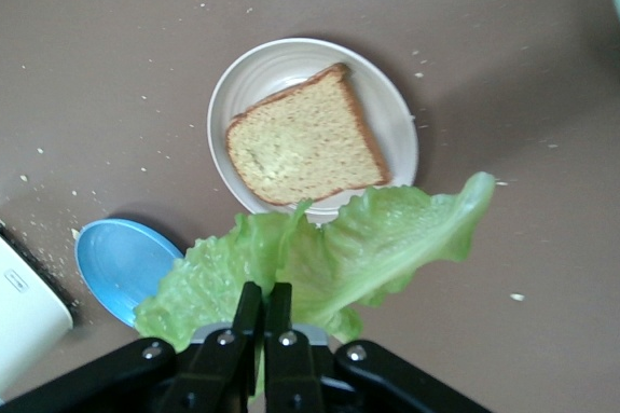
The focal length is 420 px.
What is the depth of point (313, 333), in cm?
12.9
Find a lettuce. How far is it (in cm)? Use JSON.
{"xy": [360, 257], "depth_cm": 16.2}
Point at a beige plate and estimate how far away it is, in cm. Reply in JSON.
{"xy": [276, 65], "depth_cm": 36.9}
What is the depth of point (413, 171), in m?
0.36
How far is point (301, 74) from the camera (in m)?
0.37
